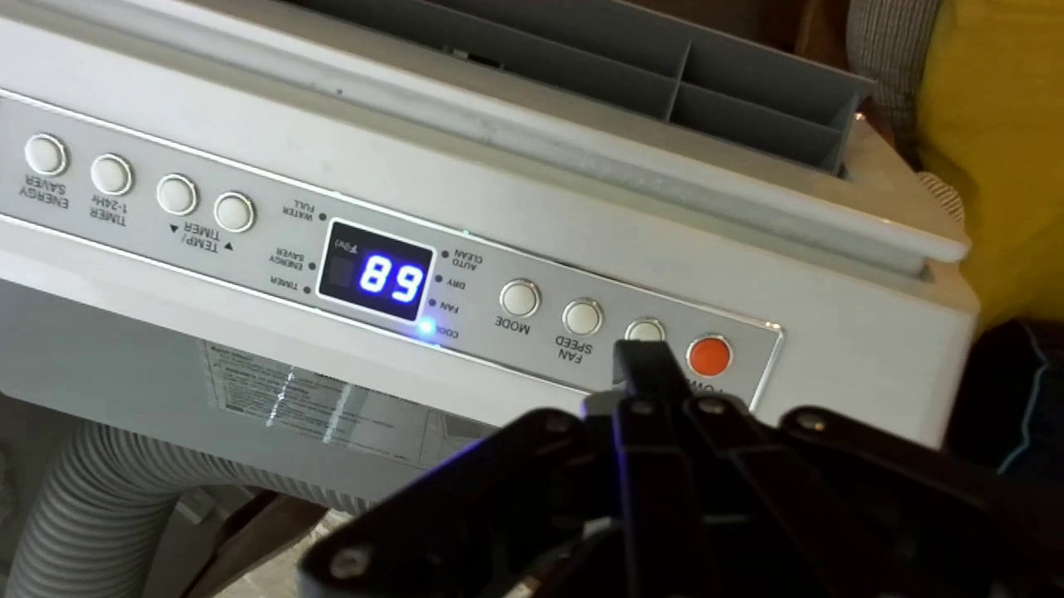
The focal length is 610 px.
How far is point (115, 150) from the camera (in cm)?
23.2
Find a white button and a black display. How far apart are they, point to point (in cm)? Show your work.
White button: at (46, 152), depth ≈ 23.3 cm
Black display: at (378, 267), depth ≈ 23.8 cm
Difference across the image ≈ 13.3 cm
Depth difference = 23.8 - 23.3 = 0.5 cm
Distance = √(difference across the image² + depth difference²) = √(13.3² + 0.5²) = 13.3 cm
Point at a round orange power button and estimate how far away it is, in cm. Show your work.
Position in the image: (711, 350)
Edge pixels: (687, 356), (731, 356)
Size in pixels = 731 - 687 = 44 px
Actual size ≈ 1.7 cm
Depth = focal length × actual size / size in pixels = 610 × 1.7 / 44 = 23.6 cm
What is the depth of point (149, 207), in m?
0.236
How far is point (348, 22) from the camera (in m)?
0.276
